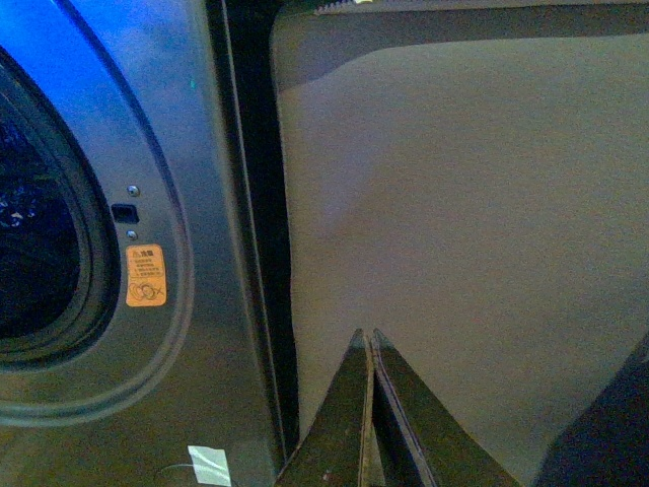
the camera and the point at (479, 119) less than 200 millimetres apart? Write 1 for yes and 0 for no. 0
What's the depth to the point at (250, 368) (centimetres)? The camera is 36.0 centimetres from the point at (250, 368).
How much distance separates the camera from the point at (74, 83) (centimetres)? 24.2 centimetres.
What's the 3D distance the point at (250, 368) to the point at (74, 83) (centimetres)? I'd say 25.4 centimetres.
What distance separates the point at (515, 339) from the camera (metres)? It's about 0.335 metres away.
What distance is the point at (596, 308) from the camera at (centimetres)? Roughly 31.1 centimetres.
